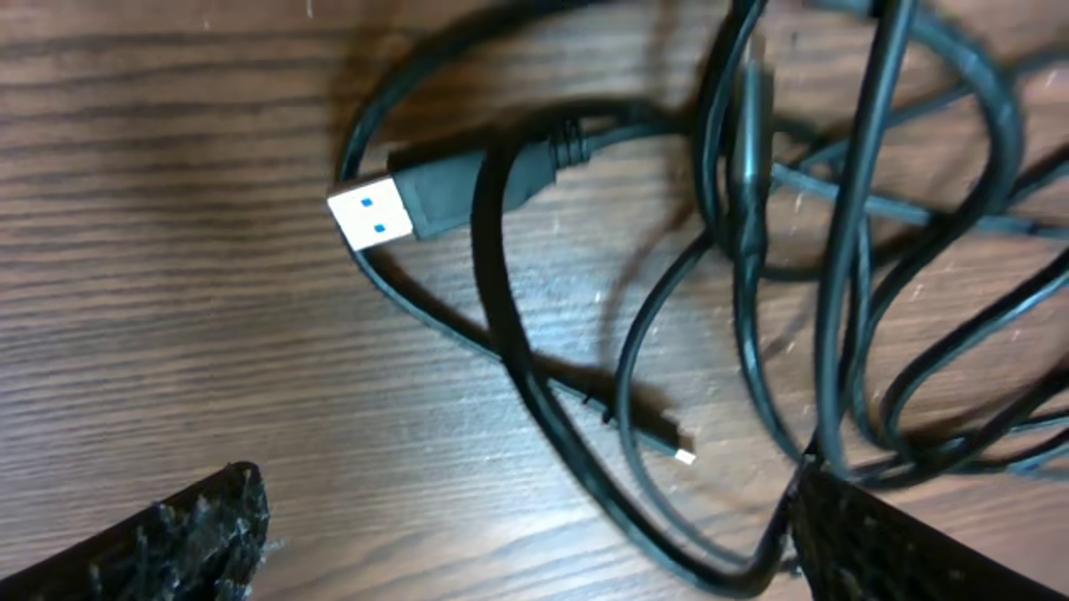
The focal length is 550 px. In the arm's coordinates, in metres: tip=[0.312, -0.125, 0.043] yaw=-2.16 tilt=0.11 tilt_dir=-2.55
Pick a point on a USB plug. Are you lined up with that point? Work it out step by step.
USB plug: pixel (401, 204)
Spot straight below the gripper: (512, 333)
Error right in the image ~ -0.021 m
Error up in the image ~ 0.044 m
Image right, in the arm's axes = (cos(yaw), sin(yaw)) = (cos(-2.16), sin(-2.16)) = (-0.556, -0.831)
Image up, in the arm's axes = (-sin(yaw), cos(yaw)) = (0.831, -0.556)
Move = error right * image right + error up * image up = -0.021 * (-0.556, -0.831) + 0.044 * (0.831, -0.556) = (0.048, -0.007) m
Goal = tip + move = (0.312, -0.125) + (0.048, -0.007) = (0.360, -0.132) m
Length of the move = sqrt(0.048**2 + (-0.007)**2) = 0.049 m
Lined up (within 0.02 m)? 0.049 >= 0.02, so no
